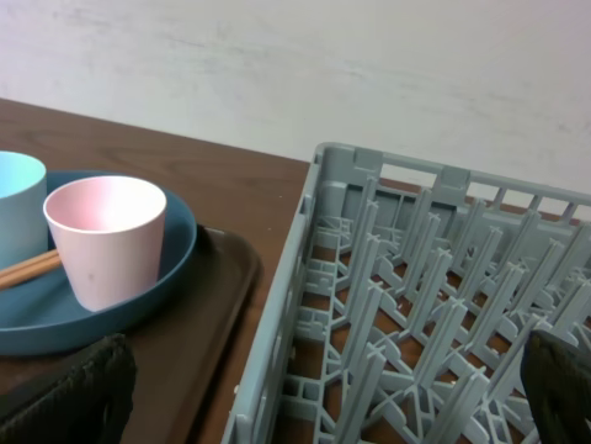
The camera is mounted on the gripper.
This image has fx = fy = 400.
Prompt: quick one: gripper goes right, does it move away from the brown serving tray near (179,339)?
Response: Yes.

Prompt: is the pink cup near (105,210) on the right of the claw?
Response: No.

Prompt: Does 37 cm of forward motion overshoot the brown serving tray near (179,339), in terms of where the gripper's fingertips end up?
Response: Yes.

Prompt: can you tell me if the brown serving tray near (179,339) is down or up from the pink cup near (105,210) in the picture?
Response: down

